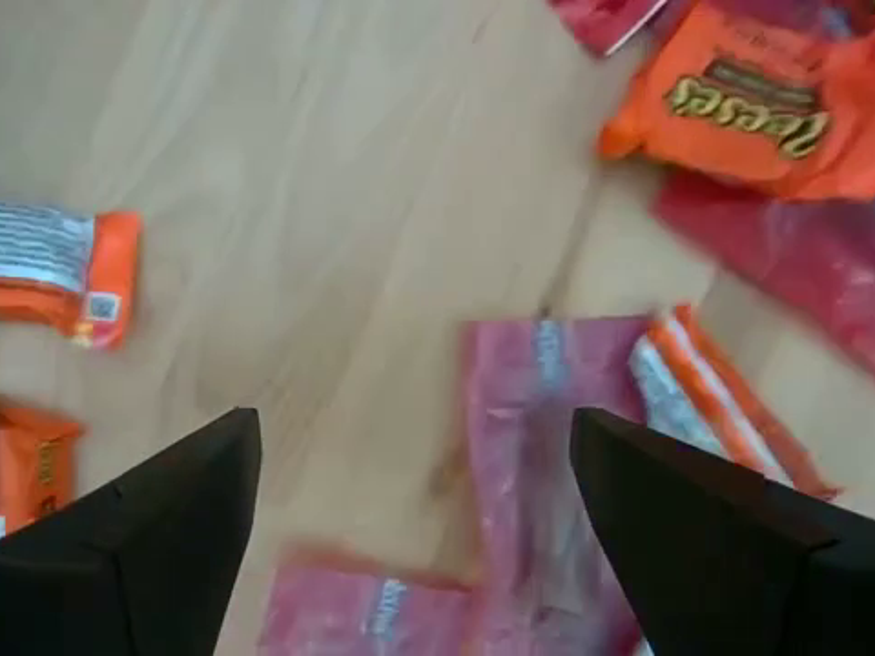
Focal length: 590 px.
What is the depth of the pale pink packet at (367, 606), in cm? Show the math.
Actual size ≈ 6.0 cm
Edges: (268, 606), (471, 606)
Size in the image = 471 - 268 = 203 px
Depth = focal length × actual size / size in the image = 590 × 6.0 / 203 = 17.4 cm
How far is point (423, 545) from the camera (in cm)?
17.9
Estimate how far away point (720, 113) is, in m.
0.163
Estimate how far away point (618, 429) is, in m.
0.094
